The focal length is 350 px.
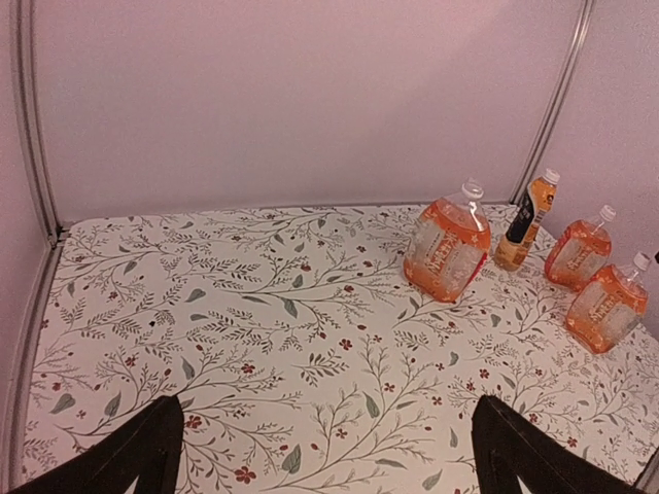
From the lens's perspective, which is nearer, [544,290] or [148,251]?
[148,251]

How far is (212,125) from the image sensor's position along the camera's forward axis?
0.541 metres

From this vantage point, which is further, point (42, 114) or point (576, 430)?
point (42, 114)

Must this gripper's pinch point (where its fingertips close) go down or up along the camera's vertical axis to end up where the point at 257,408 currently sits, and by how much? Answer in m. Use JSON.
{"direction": "down", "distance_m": 0.123}

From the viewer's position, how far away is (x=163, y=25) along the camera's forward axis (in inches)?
16.21

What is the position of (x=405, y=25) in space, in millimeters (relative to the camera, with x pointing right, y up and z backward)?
(144, 397, -547)

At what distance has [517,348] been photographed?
472 mm

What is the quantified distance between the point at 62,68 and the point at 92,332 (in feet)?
1.277

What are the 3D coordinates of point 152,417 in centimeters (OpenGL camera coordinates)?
(-4.6, -4.6, -7.7)

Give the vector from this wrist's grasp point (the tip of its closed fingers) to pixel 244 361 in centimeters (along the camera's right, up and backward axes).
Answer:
(-9.5, -8.6, -28.9)

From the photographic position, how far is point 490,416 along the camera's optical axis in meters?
0.082

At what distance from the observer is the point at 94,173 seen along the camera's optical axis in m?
0.500

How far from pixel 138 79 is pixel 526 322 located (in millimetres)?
743

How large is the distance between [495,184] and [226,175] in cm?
73.0

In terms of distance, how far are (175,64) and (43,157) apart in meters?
0.271

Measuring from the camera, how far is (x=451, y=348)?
0.454 m

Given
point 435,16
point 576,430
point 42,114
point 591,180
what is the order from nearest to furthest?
point 576,430 < point 42,114 < point 435,16 < point 591,180

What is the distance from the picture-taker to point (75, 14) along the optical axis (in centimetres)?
34.2

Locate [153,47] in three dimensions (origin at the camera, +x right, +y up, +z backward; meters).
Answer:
(-0.258, 0.292, -0.427)

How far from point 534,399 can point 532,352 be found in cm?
9.3

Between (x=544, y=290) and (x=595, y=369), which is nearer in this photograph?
(x=595, y=369)

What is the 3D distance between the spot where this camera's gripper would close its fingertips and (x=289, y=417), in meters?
0.279

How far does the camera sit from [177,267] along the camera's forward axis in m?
0.483

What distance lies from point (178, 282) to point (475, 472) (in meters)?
0.447

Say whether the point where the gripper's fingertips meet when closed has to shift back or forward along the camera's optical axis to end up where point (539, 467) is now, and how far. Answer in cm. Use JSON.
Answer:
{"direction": "back", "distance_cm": 3.8}

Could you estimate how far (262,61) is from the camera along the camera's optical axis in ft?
1.663

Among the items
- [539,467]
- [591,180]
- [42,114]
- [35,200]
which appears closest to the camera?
[539,467]
